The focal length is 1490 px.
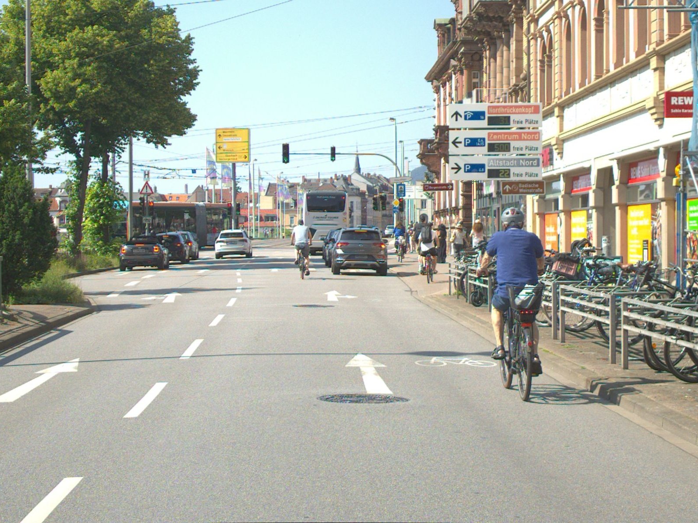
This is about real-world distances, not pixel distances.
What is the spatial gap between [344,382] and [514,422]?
3.43 m

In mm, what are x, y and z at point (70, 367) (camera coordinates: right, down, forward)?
(-3328, 1258, 17820)

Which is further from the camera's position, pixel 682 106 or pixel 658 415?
pixel 682 106

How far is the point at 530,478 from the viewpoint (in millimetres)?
9480

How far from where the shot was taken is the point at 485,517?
8.23 m

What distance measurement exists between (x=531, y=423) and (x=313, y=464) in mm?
2616

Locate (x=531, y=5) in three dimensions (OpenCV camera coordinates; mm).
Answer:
(6586, -9209, 54027)

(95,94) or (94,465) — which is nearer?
(94,465)

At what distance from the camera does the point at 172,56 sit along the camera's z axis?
5677 cm

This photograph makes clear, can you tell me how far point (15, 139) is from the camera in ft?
119

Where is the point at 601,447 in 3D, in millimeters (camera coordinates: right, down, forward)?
(1821, 1333, 10804)

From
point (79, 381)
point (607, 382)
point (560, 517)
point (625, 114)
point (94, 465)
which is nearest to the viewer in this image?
point (560, 517)

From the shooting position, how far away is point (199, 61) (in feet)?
196

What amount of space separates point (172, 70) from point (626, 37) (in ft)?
79.4

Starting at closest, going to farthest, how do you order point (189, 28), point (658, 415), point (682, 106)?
point (658, 415) < point (682, 106) < point (189, 28)

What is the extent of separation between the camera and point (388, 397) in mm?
13988

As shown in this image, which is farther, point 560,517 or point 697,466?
point 697,466

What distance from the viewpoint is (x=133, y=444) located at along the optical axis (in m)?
11.1

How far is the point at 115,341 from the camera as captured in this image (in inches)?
853

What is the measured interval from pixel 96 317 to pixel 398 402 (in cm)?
1500

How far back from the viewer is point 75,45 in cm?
5576

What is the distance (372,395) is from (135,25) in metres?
44.7

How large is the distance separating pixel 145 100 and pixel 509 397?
1760 inches
